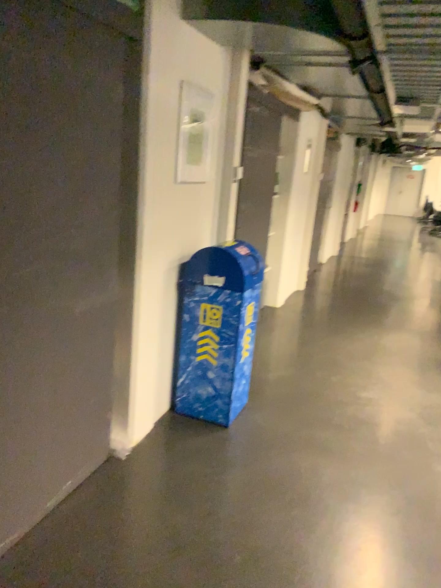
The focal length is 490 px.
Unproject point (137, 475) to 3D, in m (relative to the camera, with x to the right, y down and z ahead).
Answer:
(-0.41, 0.94, 2.44)

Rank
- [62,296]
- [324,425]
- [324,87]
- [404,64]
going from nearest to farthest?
[62,296]
[404,64]
[324,425]
[324,87]

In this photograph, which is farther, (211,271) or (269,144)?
(269,144)

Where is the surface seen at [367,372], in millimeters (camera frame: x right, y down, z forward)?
(1214, 694, 4023)

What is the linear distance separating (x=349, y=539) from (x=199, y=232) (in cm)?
192

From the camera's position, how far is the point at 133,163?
7.71 feet

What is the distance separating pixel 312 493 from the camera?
2.42 meters

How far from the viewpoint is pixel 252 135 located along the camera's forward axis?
406 cm

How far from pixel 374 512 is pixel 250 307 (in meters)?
1.30

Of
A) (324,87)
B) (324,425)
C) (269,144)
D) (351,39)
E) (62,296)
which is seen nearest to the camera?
(62,296)

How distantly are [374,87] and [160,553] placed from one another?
3.00 meters

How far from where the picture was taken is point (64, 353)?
2078 mm

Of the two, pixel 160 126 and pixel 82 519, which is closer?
pixel 82 519

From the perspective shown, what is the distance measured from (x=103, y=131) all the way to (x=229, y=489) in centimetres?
177

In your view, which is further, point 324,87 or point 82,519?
point 324,87

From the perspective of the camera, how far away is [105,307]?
7.81 feet

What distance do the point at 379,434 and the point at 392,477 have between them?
45 cm

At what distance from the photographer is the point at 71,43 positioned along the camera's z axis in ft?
5.86

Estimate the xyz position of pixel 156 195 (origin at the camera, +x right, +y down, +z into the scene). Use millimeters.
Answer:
(-329, -479, 2545)

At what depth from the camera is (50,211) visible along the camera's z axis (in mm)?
1844

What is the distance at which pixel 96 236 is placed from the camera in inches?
86.1

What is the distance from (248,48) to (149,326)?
5.42 ft

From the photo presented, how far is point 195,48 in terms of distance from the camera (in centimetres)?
269
